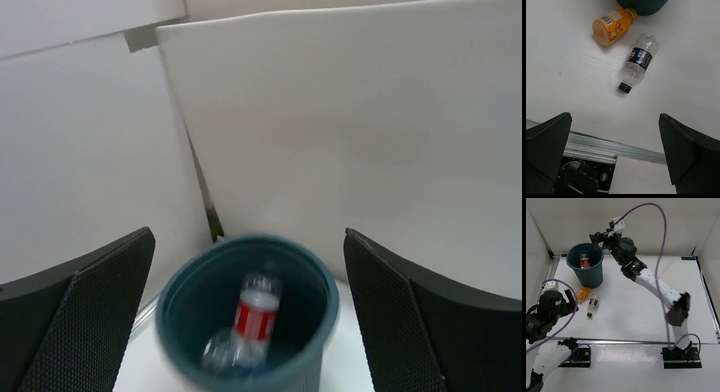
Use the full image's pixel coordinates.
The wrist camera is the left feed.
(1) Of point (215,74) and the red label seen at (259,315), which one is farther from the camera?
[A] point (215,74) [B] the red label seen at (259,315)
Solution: [A]
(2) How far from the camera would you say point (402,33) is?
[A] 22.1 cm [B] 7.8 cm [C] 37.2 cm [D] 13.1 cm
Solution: [C]
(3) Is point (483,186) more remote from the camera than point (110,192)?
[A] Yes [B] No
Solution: [B]
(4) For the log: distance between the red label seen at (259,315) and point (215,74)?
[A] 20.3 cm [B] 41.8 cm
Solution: [B]
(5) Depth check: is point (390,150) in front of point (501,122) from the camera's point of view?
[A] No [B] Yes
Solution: [A]
